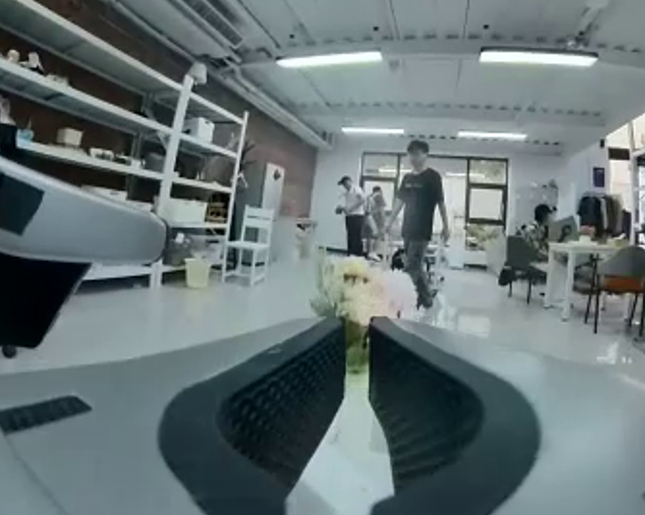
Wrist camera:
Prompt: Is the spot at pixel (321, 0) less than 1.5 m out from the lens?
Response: no

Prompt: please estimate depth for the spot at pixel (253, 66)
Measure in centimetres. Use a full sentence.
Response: The spot at pixel (253, 66) is at a depth of 315.1 cm.

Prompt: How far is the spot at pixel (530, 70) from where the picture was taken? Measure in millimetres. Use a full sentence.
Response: The camera is separated from the spot at pixel (530, 70) by 2752 mm.

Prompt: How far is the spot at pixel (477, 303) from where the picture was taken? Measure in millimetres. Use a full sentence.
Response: The camera sees the spot at pixel (477, 303) at a depth of 3092 mm.

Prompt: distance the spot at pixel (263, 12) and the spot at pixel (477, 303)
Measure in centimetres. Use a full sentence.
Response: The real-world distance between the spot at pixel (263, 12) and the spot at pixel (477, 303) is approximately 396.0 cm.

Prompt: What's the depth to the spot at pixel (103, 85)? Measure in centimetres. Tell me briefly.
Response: The depth of the spot at pixel (103, 85) is 199.7 cm.

